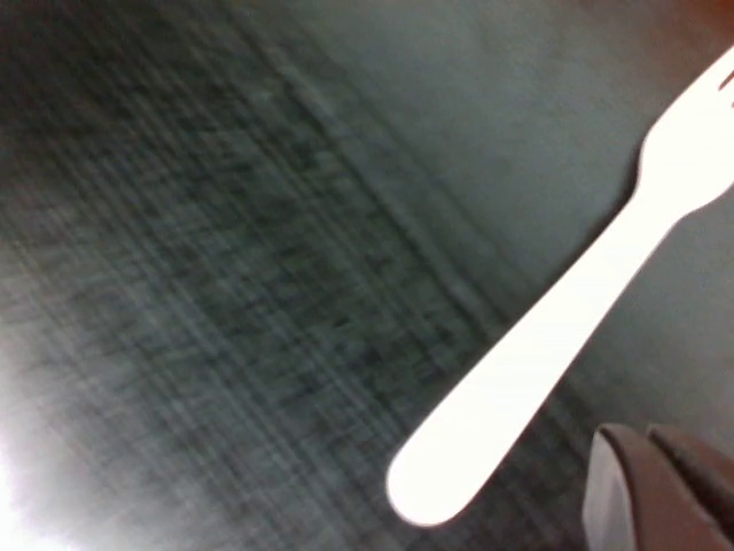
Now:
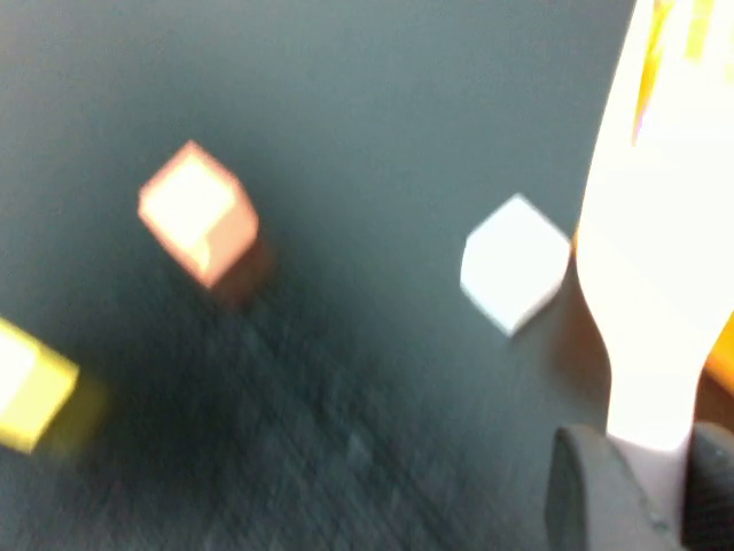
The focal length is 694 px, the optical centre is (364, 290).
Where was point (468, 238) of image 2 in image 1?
out of view
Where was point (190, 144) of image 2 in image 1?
out of view
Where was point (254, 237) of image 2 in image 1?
out of view
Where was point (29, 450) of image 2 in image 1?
out of view
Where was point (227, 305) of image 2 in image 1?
out of view
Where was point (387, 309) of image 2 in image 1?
out of view
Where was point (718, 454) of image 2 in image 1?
on the gripper
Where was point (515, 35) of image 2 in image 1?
out of view
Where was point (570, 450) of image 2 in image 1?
on the gripper
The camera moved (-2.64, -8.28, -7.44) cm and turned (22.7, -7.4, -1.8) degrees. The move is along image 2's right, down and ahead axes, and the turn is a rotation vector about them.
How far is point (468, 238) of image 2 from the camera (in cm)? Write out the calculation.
Match in image 1: out of view, so can't triangulate
Depth by eye ≈ 33.8 cm
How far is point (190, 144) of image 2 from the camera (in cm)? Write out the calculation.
Match in image 1: out of view, so can't triangulate
Depth by eye ≈ 37.9 cm
